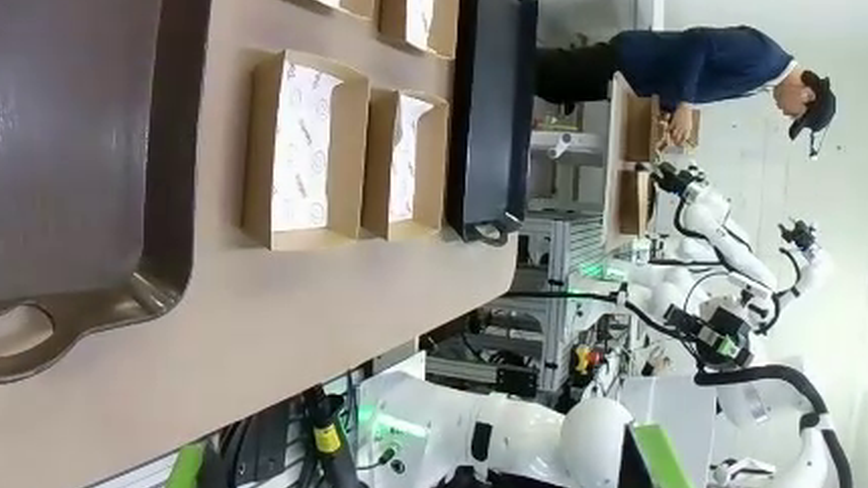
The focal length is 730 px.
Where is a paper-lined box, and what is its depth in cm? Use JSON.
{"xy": [419, 215], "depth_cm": 83.6}
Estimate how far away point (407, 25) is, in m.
0.736
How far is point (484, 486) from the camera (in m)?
2.397
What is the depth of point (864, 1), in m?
3.766
